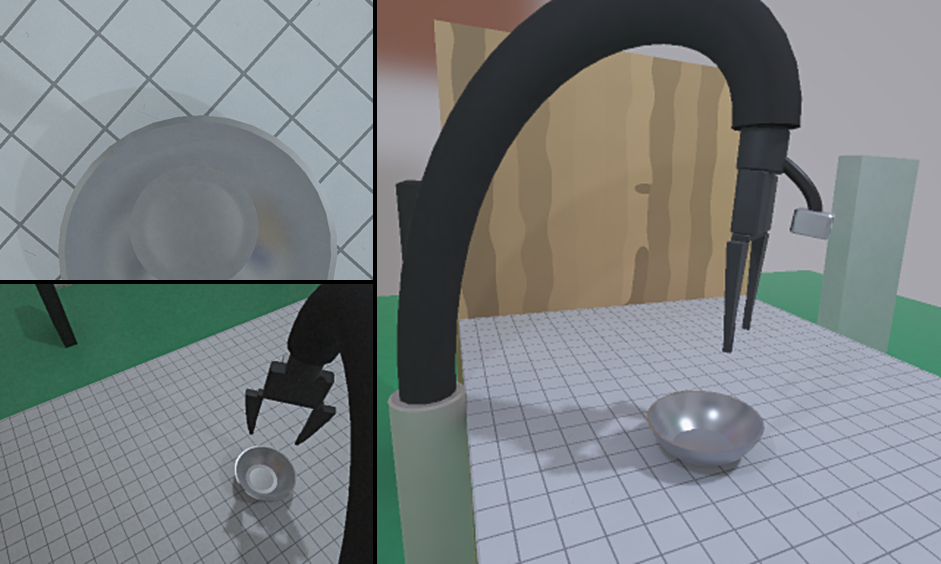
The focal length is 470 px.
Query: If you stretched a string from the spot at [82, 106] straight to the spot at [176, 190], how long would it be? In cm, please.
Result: 6.9
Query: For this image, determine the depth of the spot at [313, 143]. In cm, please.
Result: 26.3
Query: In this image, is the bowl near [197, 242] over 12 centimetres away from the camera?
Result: yep
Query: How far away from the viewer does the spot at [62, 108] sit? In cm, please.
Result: 25.5
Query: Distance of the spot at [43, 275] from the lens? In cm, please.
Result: 26.9
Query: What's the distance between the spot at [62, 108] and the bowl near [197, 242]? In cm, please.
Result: 10.5
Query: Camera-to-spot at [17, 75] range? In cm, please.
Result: 25.1
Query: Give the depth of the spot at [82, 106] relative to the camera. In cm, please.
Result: 25.5
